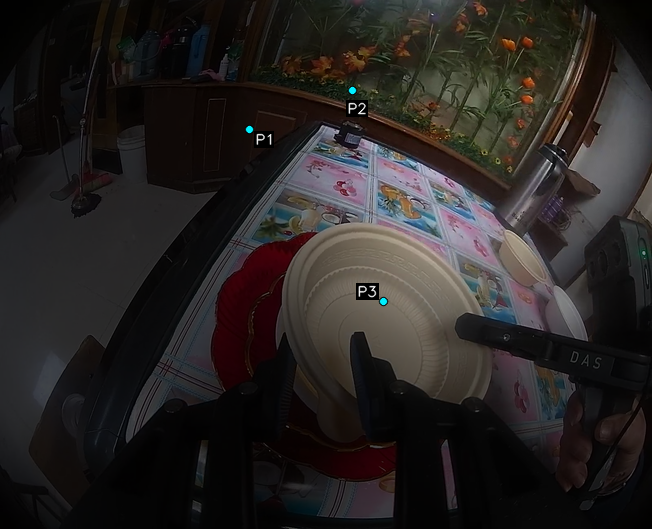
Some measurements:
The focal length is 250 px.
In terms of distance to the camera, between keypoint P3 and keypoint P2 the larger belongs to keypoint P2.
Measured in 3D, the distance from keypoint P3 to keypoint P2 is 1354 millimeters.
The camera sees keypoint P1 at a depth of 1227 millimeters.
